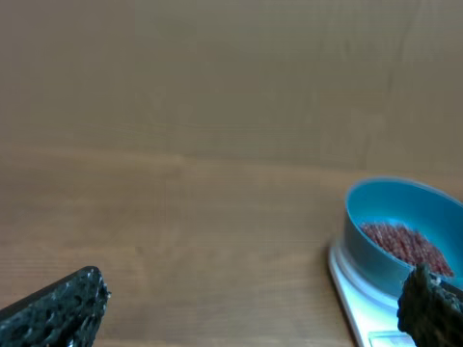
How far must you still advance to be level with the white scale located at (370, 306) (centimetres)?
17.1
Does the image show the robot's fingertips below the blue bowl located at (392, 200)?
yes
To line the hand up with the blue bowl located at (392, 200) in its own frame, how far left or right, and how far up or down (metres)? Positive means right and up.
[+0.180, -0.147]
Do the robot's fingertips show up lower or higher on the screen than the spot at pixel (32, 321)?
higher
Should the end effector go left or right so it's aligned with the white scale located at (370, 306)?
right
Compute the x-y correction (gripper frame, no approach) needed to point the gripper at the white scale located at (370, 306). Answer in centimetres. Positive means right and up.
[+12.1, -20.7]
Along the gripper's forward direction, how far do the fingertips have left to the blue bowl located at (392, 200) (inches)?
11.7
